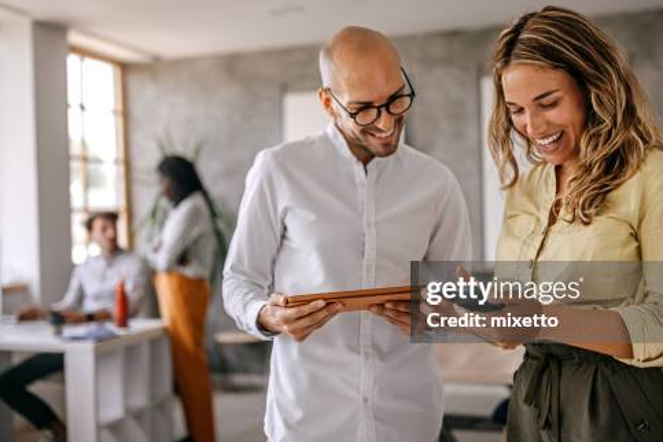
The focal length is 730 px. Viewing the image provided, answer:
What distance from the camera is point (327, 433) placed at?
1.56 meters

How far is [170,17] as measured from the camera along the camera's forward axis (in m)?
5.03

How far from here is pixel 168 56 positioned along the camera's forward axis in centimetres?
633

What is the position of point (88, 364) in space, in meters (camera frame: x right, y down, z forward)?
(-1.12, 0.66, 3.39)

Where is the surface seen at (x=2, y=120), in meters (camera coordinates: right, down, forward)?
(-2.27, -0.70, 5.03)

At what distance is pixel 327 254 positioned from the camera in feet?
5.15

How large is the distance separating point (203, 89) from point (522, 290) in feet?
17.9

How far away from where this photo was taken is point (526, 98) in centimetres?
122

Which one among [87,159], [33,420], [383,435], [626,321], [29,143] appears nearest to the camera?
[626,321]

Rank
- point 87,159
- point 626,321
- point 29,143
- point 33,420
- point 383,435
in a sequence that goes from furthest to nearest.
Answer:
1. point 87,159
2. point 29,143
3. point 33,420
4. point 383,435
5. point 626,321

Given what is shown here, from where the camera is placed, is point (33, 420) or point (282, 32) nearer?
point (33, 420)

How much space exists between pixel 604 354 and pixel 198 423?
324cm

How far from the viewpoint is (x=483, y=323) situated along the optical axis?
116 cm

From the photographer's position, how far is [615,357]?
1.12 metres

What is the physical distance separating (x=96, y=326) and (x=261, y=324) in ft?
8.69

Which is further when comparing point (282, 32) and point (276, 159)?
point (282, 32)

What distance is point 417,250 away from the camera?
5.35 feet

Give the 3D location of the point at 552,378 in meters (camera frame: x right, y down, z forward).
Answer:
(0.37, 0.27, 1.24)

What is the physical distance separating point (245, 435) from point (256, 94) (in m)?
2.91

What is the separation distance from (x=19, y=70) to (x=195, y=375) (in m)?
2.50

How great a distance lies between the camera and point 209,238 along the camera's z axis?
4099 mm

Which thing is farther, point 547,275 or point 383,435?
point 383,435

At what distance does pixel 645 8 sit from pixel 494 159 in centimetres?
447
